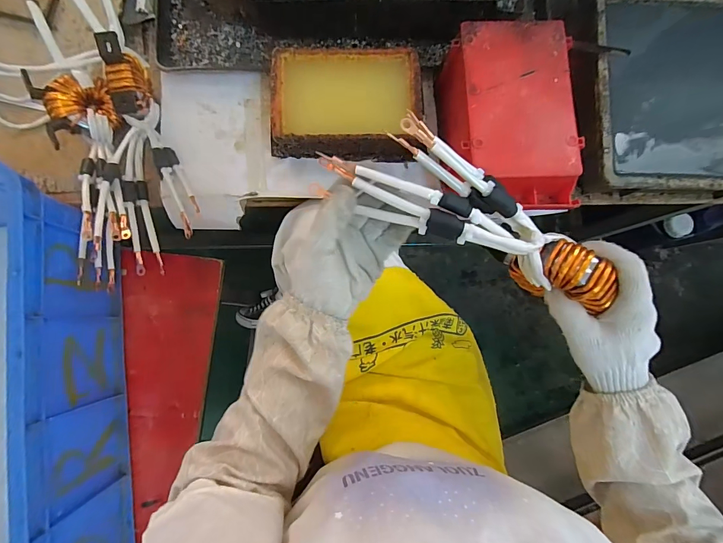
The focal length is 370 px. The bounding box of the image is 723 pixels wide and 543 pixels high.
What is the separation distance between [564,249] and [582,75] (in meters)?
0.352

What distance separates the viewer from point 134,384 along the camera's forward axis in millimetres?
577

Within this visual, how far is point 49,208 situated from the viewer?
1.517 feet

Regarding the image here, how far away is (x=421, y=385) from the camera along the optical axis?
45.6 cm

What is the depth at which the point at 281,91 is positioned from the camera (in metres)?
0.497

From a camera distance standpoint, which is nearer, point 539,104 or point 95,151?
point 539,104

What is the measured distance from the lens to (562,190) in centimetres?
47.4

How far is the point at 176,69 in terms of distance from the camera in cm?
55.6

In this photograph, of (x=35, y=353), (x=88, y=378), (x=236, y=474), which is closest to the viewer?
(x=236, y=474)

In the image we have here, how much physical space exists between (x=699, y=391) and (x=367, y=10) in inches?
63.89

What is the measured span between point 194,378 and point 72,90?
1.498 ft

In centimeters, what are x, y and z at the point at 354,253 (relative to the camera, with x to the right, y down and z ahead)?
(-0.7, -1.7, 35.8)

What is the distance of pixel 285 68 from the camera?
19.71 inches

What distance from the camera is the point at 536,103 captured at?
0.449 metres

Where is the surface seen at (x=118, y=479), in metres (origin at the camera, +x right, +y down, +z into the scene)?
(-0.358, 0.306, 0.543)

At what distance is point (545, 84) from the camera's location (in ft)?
1.489

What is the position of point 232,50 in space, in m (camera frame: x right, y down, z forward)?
(-0.197, -0.338, 0.566)

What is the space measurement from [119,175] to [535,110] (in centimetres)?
55.4

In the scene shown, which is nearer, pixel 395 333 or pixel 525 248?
pixel 525 248

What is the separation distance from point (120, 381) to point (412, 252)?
946mm

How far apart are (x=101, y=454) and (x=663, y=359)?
5.827 ft

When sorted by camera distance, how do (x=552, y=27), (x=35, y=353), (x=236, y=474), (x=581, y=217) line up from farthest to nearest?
(x=581, y=217) → (x=552, y=27) → (x=35, y=353) → (x=236, y=474)
